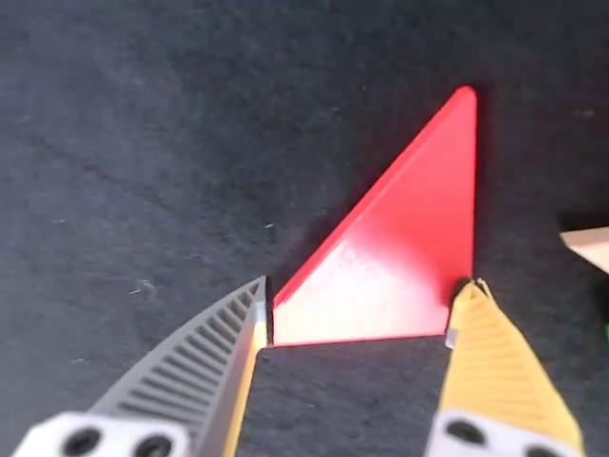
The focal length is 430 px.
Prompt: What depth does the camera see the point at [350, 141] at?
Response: Close to 11.9 cm.

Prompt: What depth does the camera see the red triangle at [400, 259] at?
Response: Close to 12.7 cm.

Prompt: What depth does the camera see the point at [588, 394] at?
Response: Close to 13.7 cm.

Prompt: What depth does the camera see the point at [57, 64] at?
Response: Close to 12.1 cm.

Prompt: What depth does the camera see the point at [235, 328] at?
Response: Close to 10.6 cm.

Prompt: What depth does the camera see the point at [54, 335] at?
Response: Close to 15.9 cm.

